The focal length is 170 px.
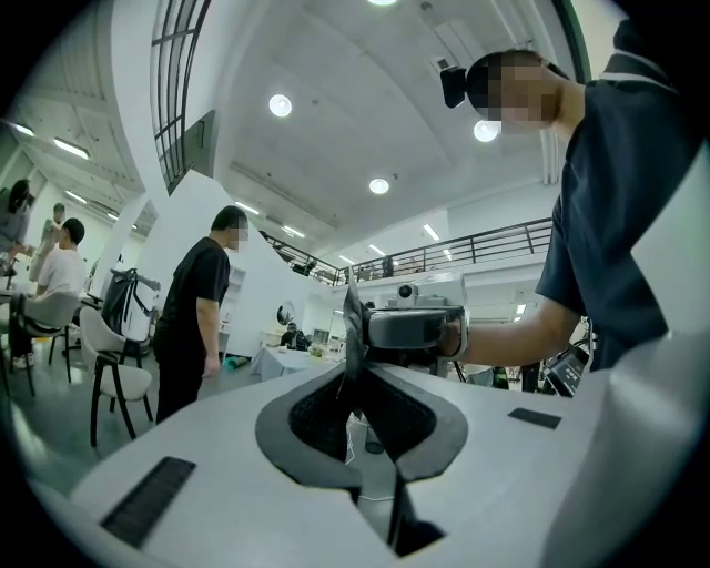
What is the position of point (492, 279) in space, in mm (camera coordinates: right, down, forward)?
(3257, -101, 3418)

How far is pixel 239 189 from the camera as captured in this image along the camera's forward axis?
22.608ft

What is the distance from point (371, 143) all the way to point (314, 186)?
10.249ft

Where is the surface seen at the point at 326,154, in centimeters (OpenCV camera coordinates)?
(-113.2, -472.6, 520.3)

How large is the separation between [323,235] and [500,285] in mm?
8972

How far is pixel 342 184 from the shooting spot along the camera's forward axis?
637.7cm

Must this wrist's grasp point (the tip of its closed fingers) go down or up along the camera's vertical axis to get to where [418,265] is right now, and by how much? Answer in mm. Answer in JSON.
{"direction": "up", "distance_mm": 699}

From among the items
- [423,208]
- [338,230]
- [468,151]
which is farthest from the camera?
[338,230]

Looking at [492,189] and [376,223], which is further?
[376,223]

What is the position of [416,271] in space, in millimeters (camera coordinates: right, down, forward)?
(2170, -440, 5942)

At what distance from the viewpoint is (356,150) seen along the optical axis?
4917mm

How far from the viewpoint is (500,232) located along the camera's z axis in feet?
12.33

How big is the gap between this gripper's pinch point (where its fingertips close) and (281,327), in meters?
5.07

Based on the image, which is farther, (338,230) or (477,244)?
(338,230)

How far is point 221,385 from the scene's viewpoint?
2.00 m

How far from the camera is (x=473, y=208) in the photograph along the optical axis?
4665 millimetres

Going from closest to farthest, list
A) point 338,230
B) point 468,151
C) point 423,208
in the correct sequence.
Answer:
point 468,151 → point 423,208 → point 338,230

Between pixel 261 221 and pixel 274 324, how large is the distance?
24.738 ft

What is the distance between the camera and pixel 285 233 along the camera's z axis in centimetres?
982.1

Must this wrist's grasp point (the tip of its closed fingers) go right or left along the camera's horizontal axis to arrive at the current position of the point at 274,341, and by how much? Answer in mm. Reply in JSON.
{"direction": "left", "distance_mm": 2321}

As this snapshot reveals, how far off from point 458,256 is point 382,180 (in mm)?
3398

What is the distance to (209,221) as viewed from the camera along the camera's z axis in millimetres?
3180

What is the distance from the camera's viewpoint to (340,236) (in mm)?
9666

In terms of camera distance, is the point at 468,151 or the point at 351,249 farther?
the point at 351,249

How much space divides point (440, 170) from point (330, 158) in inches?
158.81

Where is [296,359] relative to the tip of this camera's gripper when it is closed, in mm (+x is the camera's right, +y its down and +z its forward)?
(-671, 787, 1561)

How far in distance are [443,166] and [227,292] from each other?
7494mm
